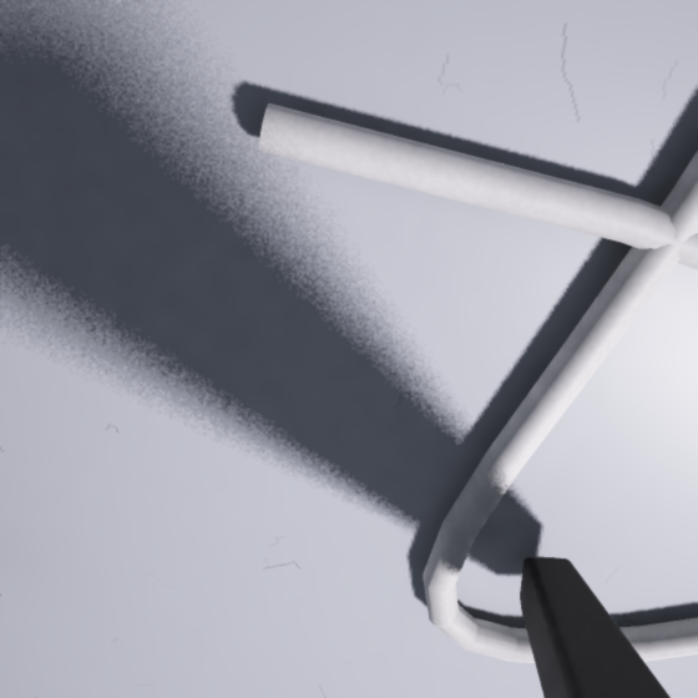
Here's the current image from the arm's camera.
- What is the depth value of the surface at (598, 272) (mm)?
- 77 millimetres
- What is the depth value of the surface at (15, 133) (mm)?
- 72 millimetres
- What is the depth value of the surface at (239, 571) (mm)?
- 102 millimetres
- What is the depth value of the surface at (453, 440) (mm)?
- 89 millimetres
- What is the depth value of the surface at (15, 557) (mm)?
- 102 millimetres
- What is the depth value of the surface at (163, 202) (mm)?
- 75 millimetres
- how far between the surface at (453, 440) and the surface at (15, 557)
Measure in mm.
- 72 millimetres
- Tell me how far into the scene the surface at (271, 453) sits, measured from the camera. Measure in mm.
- 91 millimetres
